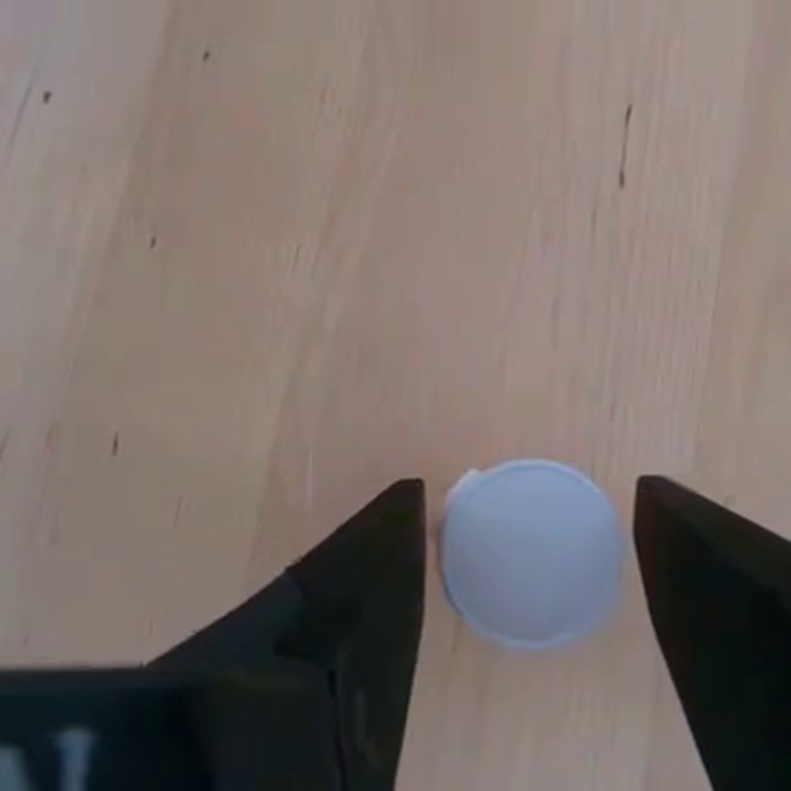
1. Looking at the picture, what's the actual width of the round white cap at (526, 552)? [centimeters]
Around 2.6 centimeters.
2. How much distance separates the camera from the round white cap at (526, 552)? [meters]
Around 0.103 meters.
